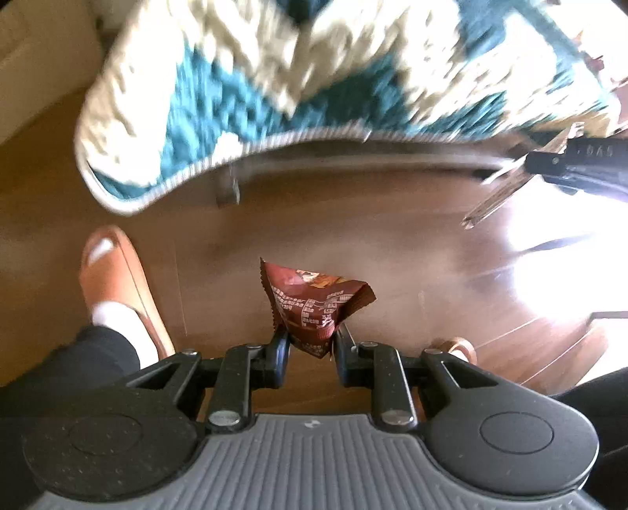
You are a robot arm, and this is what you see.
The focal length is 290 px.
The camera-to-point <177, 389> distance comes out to 2.7 inches.
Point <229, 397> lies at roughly 2.6 inches from the camera.
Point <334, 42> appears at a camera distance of 6.1 inches.
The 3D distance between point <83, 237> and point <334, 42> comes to 20.0 inches.
